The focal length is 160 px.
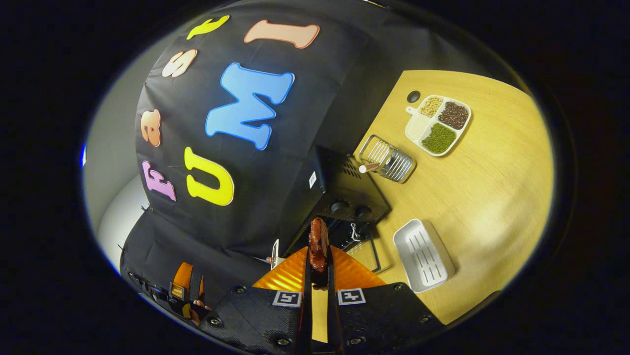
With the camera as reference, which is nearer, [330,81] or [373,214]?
[373,214]

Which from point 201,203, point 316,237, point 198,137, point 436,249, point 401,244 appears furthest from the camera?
point 201,203

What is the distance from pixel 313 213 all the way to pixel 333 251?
20.5 cm

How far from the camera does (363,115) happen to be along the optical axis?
0.515m

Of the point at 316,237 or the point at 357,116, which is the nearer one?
the point at 316,237

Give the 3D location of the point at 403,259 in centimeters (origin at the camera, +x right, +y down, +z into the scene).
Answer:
(16.2, 16.3, 22.4)

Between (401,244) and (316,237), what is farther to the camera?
(401,244)

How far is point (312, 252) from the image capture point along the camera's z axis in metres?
0.103

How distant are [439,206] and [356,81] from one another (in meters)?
0.501

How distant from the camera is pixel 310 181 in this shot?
381 millimetres

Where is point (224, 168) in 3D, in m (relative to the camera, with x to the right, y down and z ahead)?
(-0.407, -0.064, 0.620)

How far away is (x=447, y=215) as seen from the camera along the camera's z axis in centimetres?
20.8

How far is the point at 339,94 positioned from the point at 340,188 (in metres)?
0.392

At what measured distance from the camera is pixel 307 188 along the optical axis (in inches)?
15.32

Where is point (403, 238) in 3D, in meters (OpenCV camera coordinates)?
(0.174, 0.129, 0.259)

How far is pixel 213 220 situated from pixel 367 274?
95.6cm

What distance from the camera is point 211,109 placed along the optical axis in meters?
0.463

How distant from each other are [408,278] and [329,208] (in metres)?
0.223

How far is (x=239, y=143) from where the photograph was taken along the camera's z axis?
564 millimetres

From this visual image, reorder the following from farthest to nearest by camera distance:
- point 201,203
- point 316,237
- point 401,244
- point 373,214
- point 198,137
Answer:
1. point 201,203
2. point 198,137
3. point 373,214
4. point 401,244
5. point 316,237

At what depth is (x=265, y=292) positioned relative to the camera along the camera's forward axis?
5.7 centimetres

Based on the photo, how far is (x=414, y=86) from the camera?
0.341 m

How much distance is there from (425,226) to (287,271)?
25.0cm
